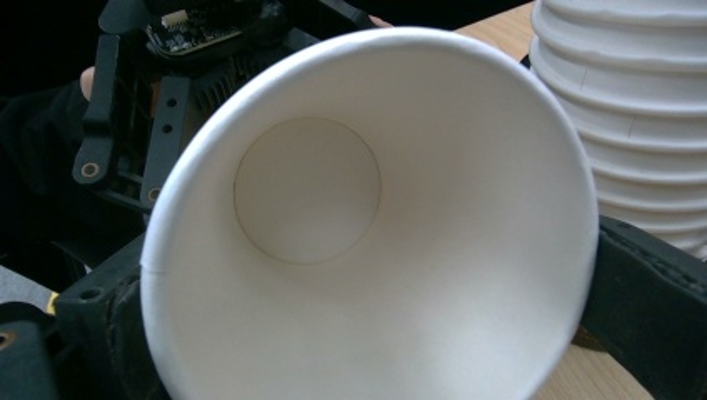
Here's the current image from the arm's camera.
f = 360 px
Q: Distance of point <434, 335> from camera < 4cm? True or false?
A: false
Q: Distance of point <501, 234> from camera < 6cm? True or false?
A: false
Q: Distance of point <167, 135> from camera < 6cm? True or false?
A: false
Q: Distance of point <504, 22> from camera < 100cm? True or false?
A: true
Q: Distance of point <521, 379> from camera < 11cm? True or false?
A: true
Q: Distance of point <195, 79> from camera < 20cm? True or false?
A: true
